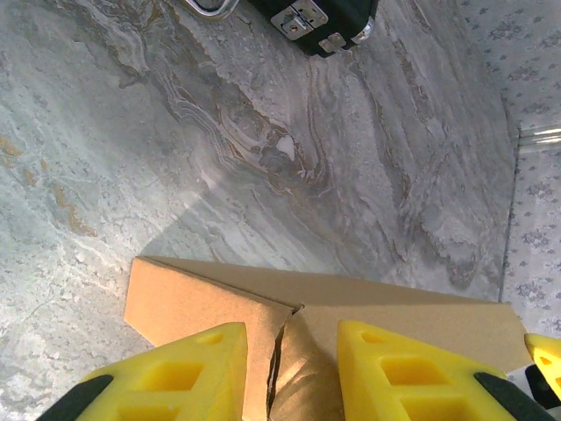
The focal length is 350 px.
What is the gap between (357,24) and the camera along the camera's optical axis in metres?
0.26

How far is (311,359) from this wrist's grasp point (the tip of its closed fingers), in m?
0.008

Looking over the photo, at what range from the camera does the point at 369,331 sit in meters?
0.08

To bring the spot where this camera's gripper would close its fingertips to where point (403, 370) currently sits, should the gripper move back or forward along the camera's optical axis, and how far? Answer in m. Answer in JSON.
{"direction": "back", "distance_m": 0.022}

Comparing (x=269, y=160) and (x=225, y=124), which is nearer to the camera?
(x=225, y=124)

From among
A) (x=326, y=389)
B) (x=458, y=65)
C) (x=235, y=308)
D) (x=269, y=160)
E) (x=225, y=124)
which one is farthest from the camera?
(x=458, y=65)

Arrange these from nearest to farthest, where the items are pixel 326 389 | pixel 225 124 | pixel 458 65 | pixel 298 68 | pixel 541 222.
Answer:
pixel 326 389
pixel 225 124
pixel 298 68
pixel 458 65
pixel 541 222

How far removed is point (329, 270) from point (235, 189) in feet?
0.42

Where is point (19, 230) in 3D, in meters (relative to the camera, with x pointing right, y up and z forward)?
(-0.133, -0.010, 0.171)

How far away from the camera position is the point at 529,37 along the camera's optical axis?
23.53 inches

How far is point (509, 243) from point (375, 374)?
33.56 inches

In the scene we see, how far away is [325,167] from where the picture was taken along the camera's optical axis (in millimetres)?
325

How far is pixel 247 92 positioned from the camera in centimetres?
26.6

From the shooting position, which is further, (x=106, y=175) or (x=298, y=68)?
(x=298, y=68)

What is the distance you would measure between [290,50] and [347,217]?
0.16 meters

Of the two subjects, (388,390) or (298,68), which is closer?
(388,390)

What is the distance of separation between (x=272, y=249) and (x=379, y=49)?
27.1 cm

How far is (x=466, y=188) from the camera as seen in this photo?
0.55 m

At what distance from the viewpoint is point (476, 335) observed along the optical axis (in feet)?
0.57

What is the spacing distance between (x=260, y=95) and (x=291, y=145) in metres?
0.05

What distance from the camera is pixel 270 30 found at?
28.2 cm

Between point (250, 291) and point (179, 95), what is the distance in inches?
6.31

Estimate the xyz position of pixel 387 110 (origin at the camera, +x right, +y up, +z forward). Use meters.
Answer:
(0.120, 0.116, 0.399)

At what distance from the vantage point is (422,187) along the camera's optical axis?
1.486 feet

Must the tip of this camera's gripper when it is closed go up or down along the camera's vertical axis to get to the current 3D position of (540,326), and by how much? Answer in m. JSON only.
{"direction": "down", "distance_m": 0.190}

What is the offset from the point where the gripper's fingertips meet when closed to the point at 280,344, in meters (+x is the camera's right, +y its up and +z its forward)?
(-0.002, -0.003, 0.005)

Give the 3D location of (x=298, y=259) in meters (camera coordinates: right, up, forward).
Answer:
(0.012, -0.042, 0.300)
